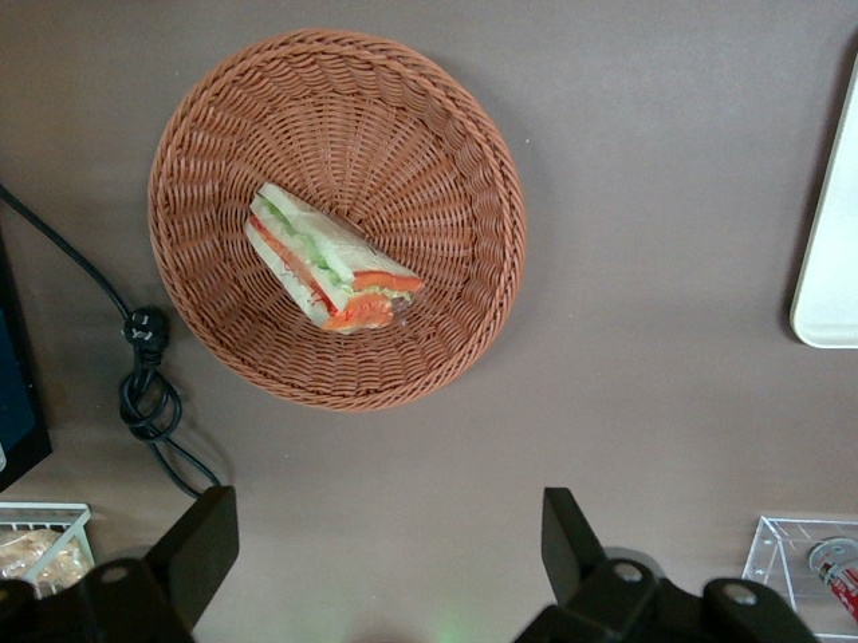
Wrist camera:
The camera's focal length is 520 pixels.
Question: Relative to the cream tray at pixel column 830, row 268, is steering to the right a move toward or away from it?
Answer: toward

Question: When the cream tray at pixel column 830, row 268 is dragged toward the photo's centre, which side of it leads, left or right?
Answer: left

